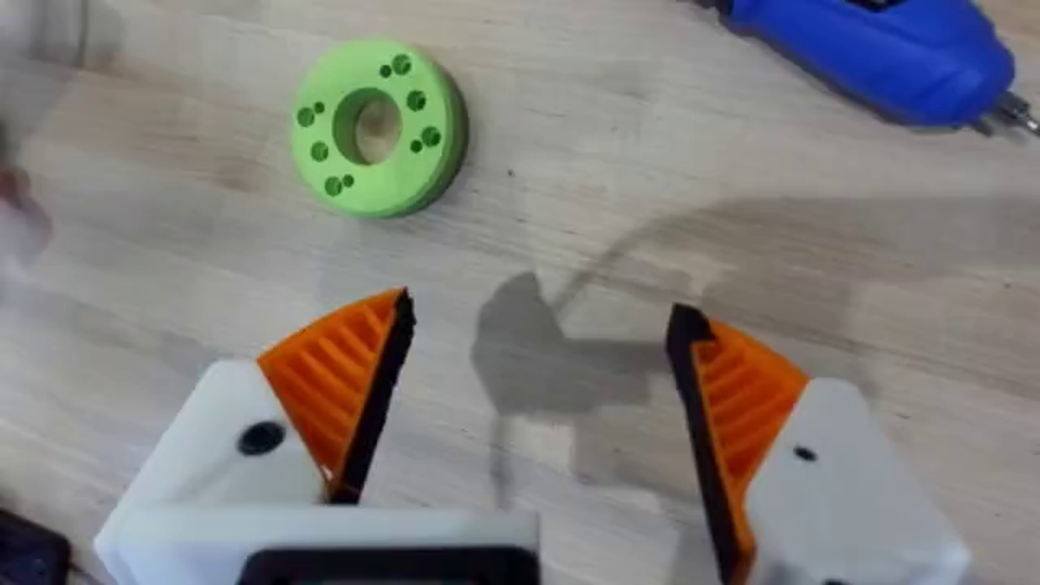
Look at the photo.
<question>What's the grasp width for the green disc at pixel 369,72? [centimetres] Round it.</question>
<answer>Somewhere near 9 centimetres.</answer>
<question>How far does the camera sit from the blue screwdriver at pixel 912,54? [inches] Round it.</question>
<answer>Looks like 8 inches.</answer>
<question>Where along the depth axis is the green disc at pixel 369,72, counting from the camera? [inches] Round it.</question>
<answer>Approximately 11 inches.</answer>
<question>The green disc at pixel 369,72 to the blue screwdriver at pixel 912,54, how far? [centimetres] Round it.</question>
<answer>They're about 23 centimetres apart.</answer>
